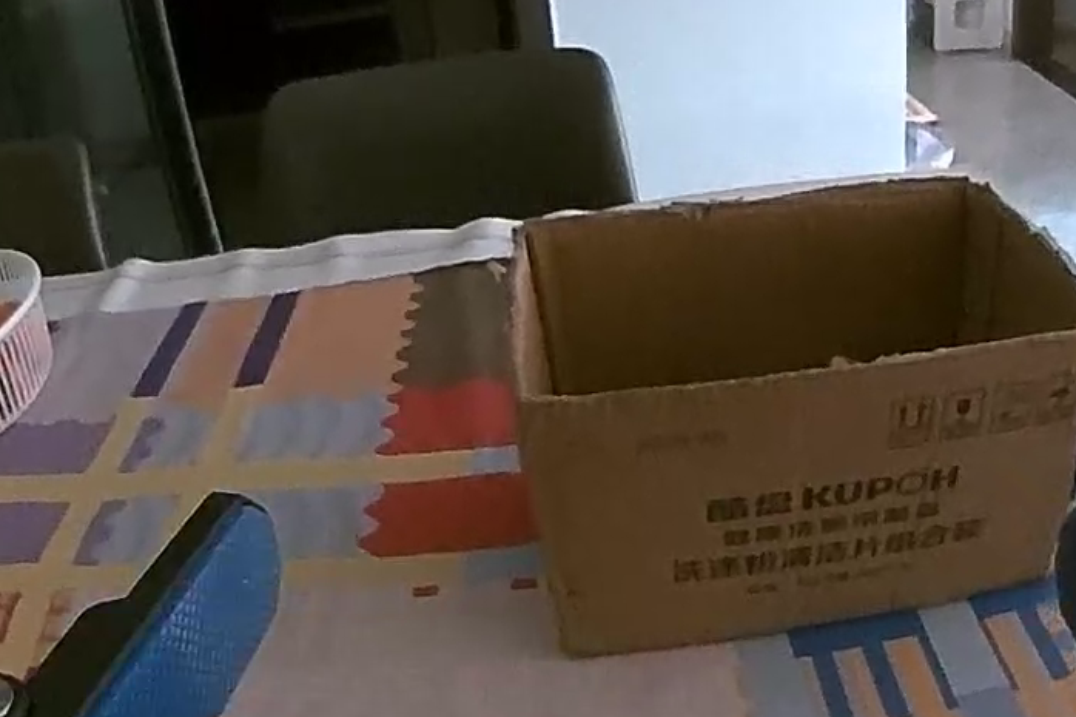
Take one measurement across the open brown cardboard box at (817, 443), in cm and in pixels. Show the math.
Real size ≈ 20.6 cm
Edges: (787, 188), (838, 619)
Apparent size = √((838 - 787)² + (619 - 188)²) = 434 px
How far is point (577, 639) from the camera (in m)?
0.387
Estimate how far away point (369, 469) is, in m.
0.528
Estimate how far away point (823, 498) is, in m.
0.359
